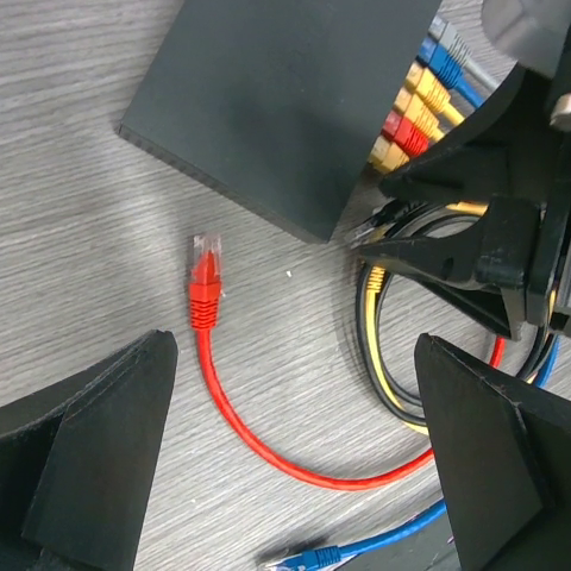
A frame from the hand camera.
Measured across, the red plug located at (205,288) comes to 13 mm.
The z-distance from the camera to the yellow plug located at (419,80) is 235 mm.
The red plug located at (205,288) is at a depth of 203 mm.
